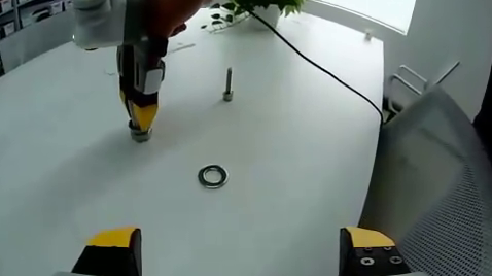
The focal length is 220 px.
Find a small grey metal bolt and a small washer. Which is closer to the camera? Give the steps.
Small grey metal bolt: at (227, 95), depth ≈ 38.1 cm
Small washer: at (218, 168), depth ≈ 26.6 cm
Comparison: 26.6 < 38.1
Closer to the camera: small washer
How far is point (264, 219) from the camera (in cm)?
21.8
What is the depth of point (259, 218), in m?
0.219
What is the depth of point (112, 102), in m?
0.360
